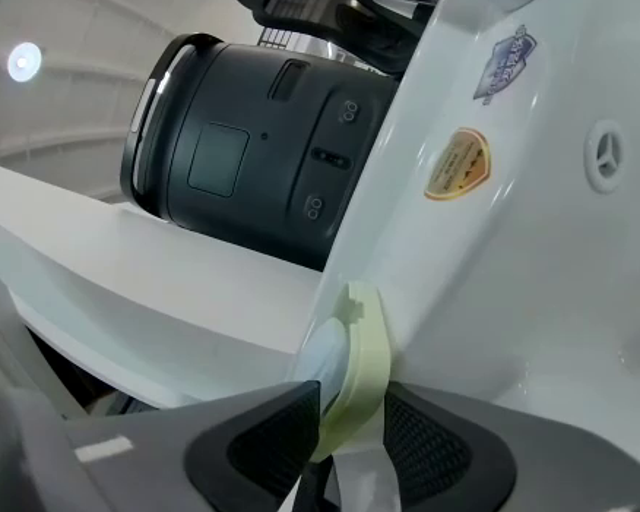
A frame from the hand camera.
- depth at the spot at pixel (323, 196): 48.7cm
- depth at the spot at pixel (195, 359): 28.7cm
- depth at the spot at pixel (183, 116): 45.8cm
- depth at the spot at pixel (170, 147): 47.3cm
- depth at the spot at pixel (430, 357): 8.1cm
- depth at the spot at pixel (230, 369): 28.9cm
